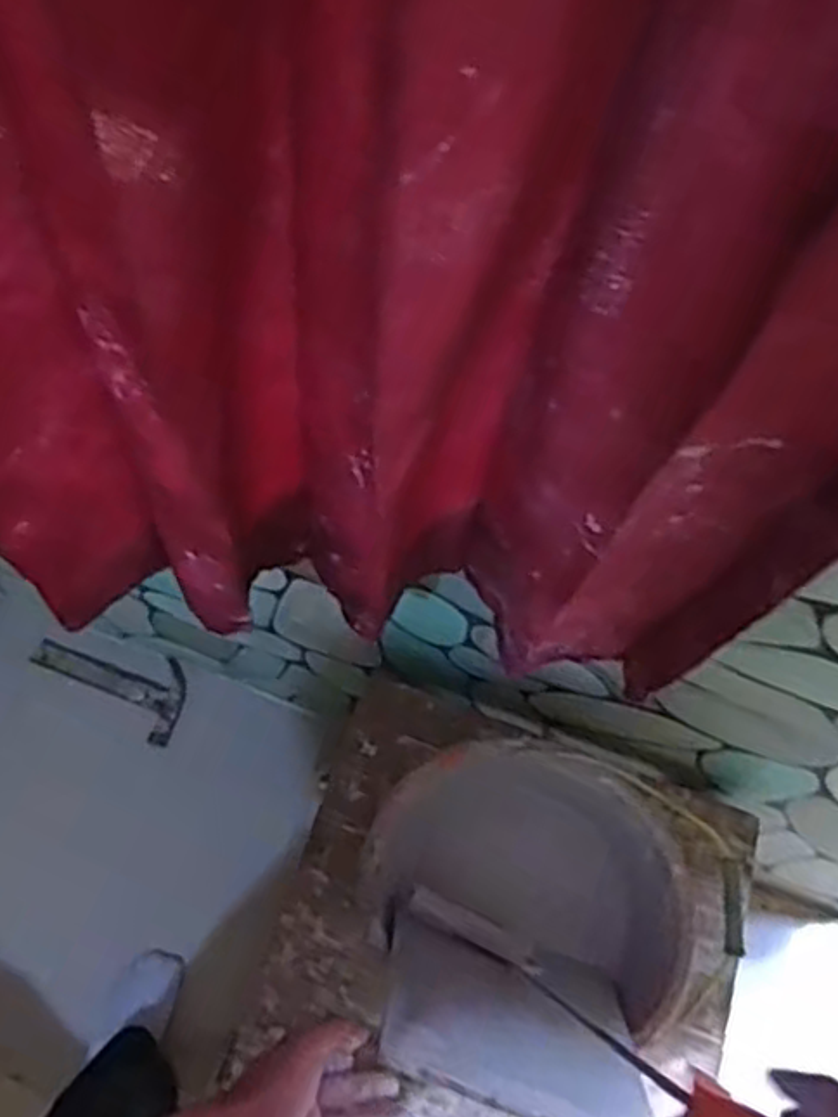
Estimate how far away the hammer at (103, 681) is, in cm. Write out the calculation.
Edges: (43, 639), (175, 730)
True size across the view ≈ 25.6 cm
Size in pixels = sqrt((175 - 43)^2 + (730 - 639)^2) = 160 px
Focal length ≈ 980 px
Distance from the camera = focal length * true size / size in pixels = 980 * 25.6 / 160 = 156.8 cm
